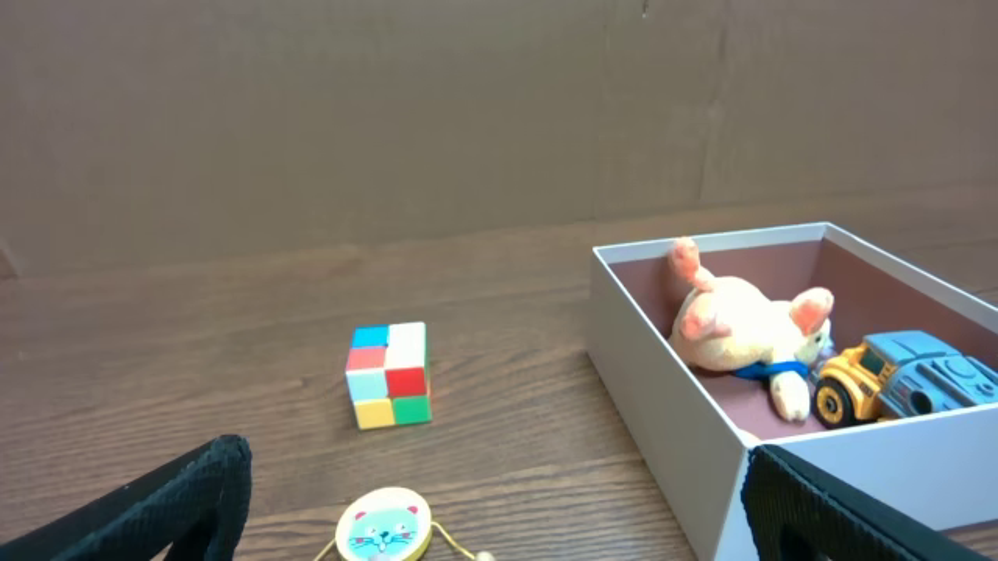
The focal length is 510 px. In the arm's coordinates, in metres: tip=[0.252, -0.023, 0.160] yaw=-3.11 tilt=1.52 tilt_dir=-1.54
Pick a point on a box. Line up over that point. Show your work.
Box: pixel (920, 462)
Going straight down, the gripper lands: below the image
Gap right in the image ≈ 0.185 m
Gap up in the image ≈ 0.089 m
Image right, in the arm's axes = (cos(yaw), sin(yaw)) = (cos(-3.11), sin(-3.11)) = (-1.000, -0.032)
Image up, in the arm's axes = (-sin(yaw), cos(yaw)) = (0.032, -1.000)
Move = gap right * image right + gap up * image up = 0.185 * (-1.000, -0.032) + 0.089 * (0.032, -1.000) = (-0.182, -0.095) m
New position = tip + move = (0.252, -0.023) + (-0.182, -0.095) = (0.070, -0.118) m
Distance to move = sqrt((-0.182)^2 + (-0.095)^2) = 0.205 m
Lined up to begin with (within 0.02 m)? 0.205 >= 0.02, so no
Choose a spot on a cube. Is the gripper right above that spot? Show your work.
Cube: pixel (385, 359)
Going straight down, the gripper lands: below the image
Gap right in the image ≈ -0.075 m
Gap up in the image ≈ 0.191 m
Image right, in the arm's axes = (cos(yaw), sin(yaw)) = (cos(-3.11), sin(-3.11)) = (-1.000, -0.032)
Image up, in the arm's axes = (-sin(yaw), cos(yaw)) = (0.032, -1.000)
Move = gap right * image right + gap up * image up = -0.075 * (-1.000, -0.032) + 0.191 * (0.032, -1.000) = (0.081, -0.189) m
New position = tip + move = (0.252, -0.023) + (0.081, -0.189) = (0.333, -0.212) m
Distance to move = sqrt(0.081^2 + (-0.189)^2) = 0.206 m
Lined up (within 0.02 m)? 0.206 >= 0.02, so no
